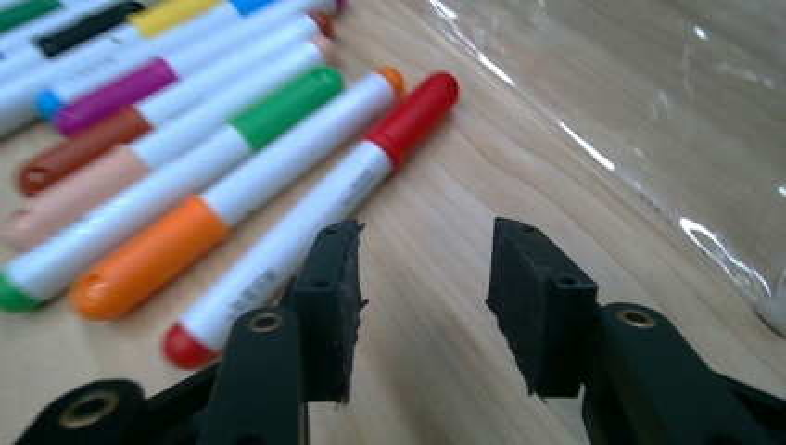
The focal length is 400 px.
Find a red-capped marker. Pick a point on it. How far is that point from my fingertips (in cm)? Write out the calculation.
Where the fingertips would meet: at (424, 246), depth ~ 11.2 cm
Red-capped marker: at (243, 290), depth ~ 11.8 cm
Ahead = object depth - fingertip depth = 11.8 - 11.2 = 0.6 cm
Right of the fingertips ~ -5.2 cm
Down from the fingertips ~ 1.3 cm
Total distance = sqrt(ahead**2 + right**2 + down**2) = sqrt(0.6**2 + (-5.2)**2 + 1.3**2) = 5.4 cm
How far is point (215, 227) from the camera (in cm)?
13.3
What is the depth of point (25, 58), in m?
0.165
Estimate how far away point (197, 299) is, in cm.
12.9
